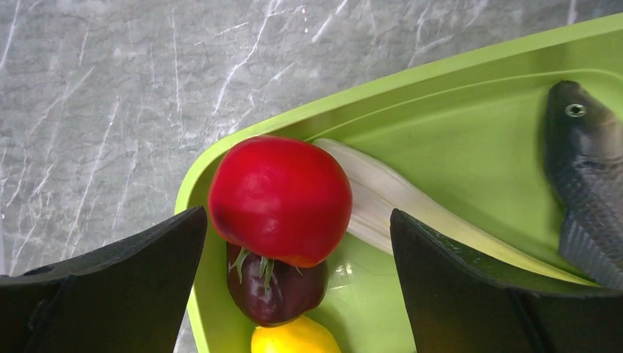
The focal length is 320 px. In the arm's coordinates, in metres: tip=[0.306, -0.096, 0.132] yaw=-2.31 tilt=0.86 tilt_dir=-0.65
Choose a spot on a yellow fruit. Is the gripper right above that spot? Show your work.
Yellow fruit: pixel (301, 336)
Going straight down, the gripper lands at: (297, 215)
Offset right in the image ≈ -0.008 m
Offset up in the image ≈ -0.102 m
Image right, in the arm's axes = (cos(yaw), sin(yaw)) = (cos(-2.31), sin(-2.31)) = (-0.674, -0.739)
Image up, in the arm's axes = (-sin(yaw), cos(yaw)) = (0.739, -0.674)
Move = offset right · image right + offset up · image up = -0.008 · (-0.674, -0.739) + (-0.102) · (0.739, -0.674) = (-0.070, 0.075) m
Target = tip + move = (0.306, -0.096) + (-0.070, 0.075) = (0.236, -0.021) m
Distance to move = √((-0.070)² + 0.075²) = 0.103 m
Lined up (within 0.02 m)? 0.103 ≥ 0.02, so no
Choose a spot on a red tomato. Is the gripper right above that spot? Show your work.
Red tomato: pixel (280, 198)
Going straight down, the gripper lands at: (297, 215)
Offset right in the image ≈ -0.008 m
Offset up in the image ≈ 0.007 m
Image right, in the arm's axes = (cos(yaw), sin(yaw)) = (cos(-2.31), sin(-2.31)) = (-0.674, -0.739)
Image up, in the arm's axes = (-sin(yaw), cos(yaw)) = (0.739, -0.674)
Move = offset right · image right + offset up · image up = -0.008 · (-0.674, -0.739) + 0.007 · (0.739, -0.674) = (0.011, 0.001) m
Target = tip + move = (0.306, -0.096) + (0.011, 0.001) = (0.317, -0.095) m
Distance to move = √(0.011² + 0.001²) = 0.011 m
Lined up (within 0.02 m)? 0.011 < 0.02, so yes
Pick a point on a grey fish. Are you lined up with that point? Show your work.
Grey fish: pixel (582, 146)
Going straight down, the gripper lands at: (297, 215)
Offset right in the image ≈ 0.174 m
Offset up in the image ≈ 0.038 m
Image right, in the arm's axes = (cos(yaw), sin(yaw)) = (cos(-2.31), sin(-2.31)) = (-0.674, -0.739)
Image up, in the arm's axes = (-sin(yaw), cos(yaw)) = (0.739, -0.674)
Move = offset right · image right + offset up · image up = 0.174 · (-0.674, -0.739) + 0.038 · (0.739, -0.674) = (-0.089, -0.154) m
Target = tip + move = (0.306, -0.096) + (-0.089, -0.154) = (0.217, -0.250) m
Distance to move = √((-0.089)² + (-0.154)²) = 0.178 m
Lined up (within 0.02 m)? 0.178 ≥ 0.02, so no
